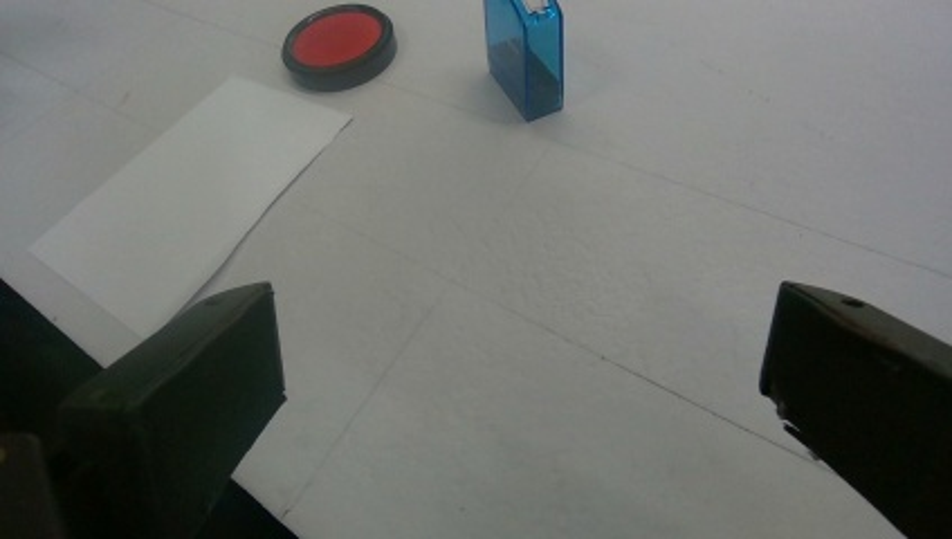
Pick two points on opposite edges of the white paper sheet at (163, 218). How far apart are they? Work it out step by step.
Real span ≈ 14.9 cm
Endpoints: (87, 295), (287, 95)
Apparent span = √((287 - 87)² + (295 - 95)²) = 283 px
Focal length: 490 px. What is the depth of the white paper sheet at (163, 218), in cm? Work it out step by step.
Depth = focal length · real span / apparent span = 490 · 14.9 / 283 = 25.8 cm
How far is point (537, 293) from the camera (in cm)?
20.0
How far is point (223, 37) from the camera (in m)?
0.33
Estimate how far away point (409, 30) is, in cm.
31.0
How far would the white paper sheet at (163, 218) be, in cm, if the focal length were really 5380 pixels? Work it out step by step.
Depth = focal length · real span / apparent span = 5380 · 14.9 / 283 = 283.3 cm
